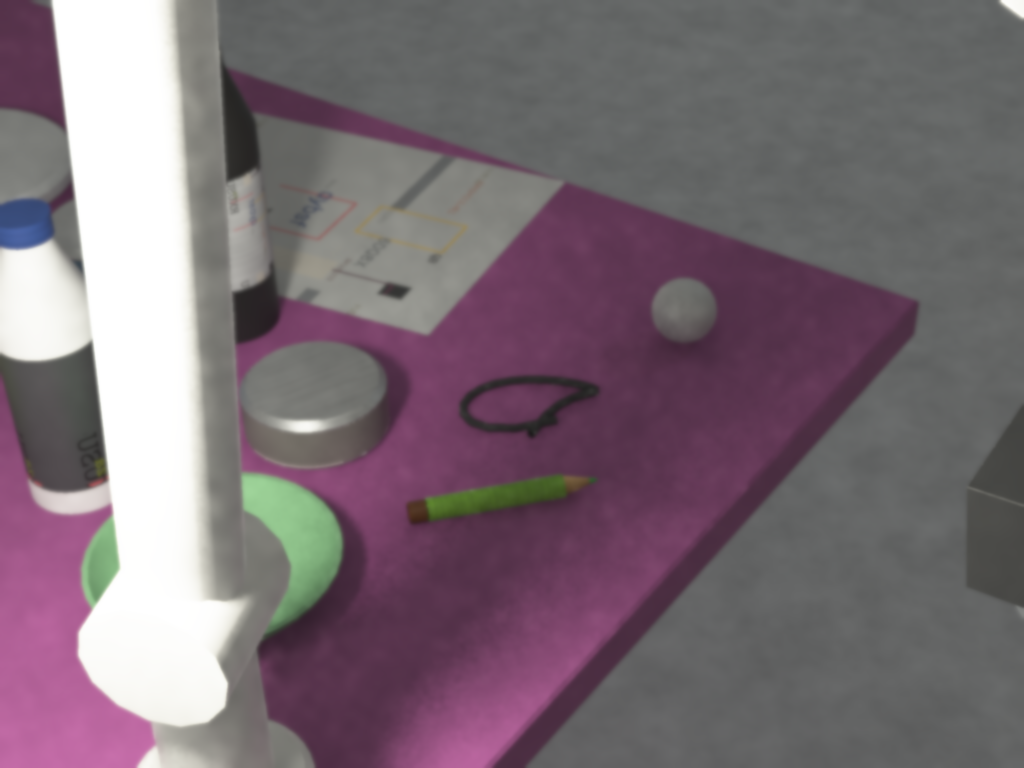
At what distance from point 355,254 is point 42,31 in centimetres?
47.1

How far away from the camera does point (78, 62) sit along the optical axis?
19.41 inches

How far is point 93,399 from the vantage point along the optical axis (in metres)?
0.89

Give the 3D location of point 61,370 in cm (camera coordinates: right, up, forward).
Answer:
(-23.4, 0.7, 86.4)

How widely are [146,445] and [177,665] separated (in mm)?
100

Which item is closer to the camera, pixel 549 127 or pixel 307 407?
pixel 307 407

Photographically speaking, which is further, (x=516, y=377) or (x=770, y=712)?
(x=770, y=712)

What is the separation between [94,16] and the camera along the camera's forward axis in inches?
18.88

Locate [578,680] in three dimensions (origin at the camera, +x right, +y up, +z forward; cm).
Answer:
(3.3, -14.7, 82.2)

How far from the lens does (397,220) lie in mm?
1161

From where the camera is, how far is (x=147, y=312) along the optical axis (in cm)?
54.3

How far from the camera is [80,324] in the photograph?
0.86m

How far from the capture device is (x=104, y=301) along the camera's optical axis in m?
0.55

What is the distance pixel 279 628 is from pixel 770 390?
0.35 meters

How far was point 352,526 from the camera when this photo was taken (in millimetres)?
906

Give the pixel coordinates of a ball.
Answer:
(684,310)

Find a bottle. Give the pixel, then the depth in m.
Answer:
(50, 363), 0.859 m

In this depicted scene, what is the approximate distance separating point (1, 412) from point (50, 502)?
104 millimetres

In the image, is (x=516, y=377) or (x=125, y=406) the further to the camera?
(x=516, y=377)
